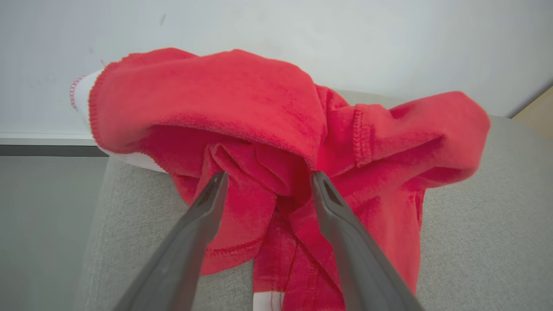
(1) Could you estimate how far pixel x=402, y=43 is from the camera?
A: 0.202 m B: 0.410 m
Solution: B
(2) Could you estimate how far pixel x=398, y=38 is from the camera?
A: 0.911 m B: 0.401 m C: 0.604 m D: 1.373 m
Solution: B
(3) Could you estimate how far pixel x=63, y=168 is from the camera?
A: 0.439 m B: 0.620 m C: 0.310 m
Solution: A
